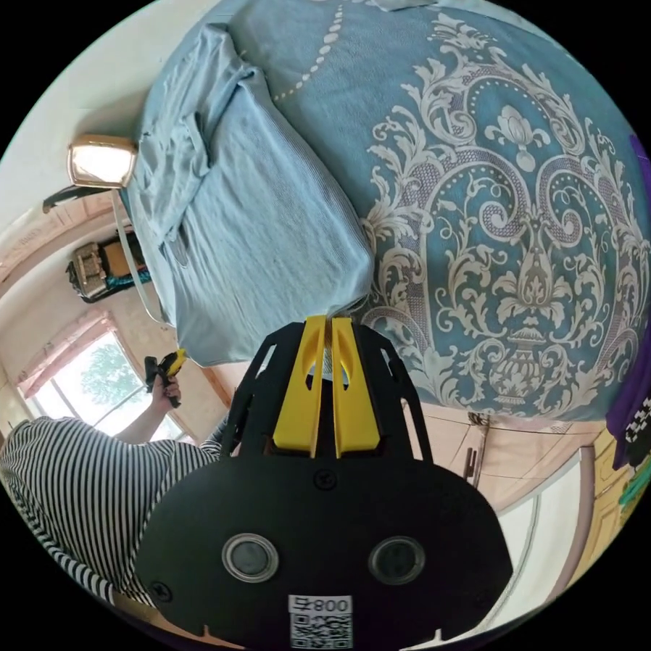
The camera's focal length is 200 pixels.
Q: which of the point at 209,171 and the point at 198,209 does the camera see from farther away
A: point at 198,209
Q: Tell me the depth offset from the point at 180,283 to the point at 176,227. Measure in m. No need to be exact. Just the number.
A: -0.19
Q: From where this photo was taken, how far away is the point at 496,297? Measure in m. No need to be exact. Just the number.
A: 0.23
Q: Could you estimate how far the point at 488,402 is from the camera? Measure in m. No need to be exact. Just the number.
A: 0.29
